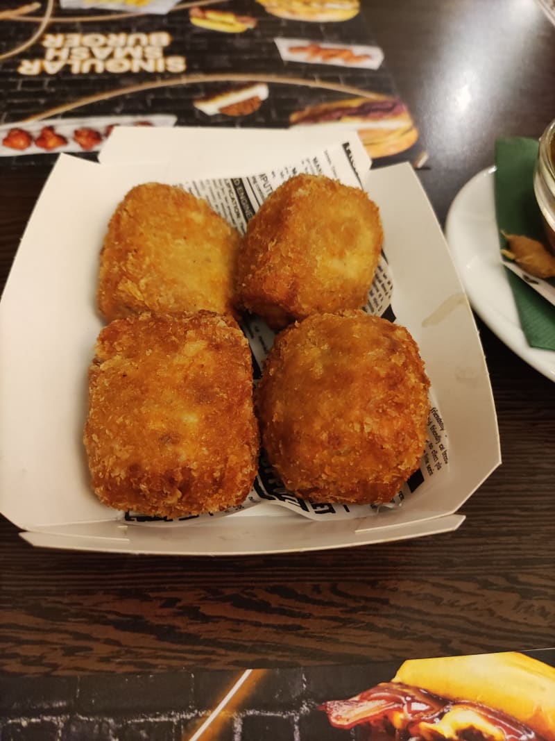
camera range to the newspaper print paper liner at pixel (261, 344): 0.26 m
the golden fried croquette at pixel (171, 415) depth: 0.21 m
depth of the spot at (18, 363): 0.22 m
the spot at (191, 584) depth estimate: 0.21 m
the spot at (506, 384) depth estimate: 0.24 m
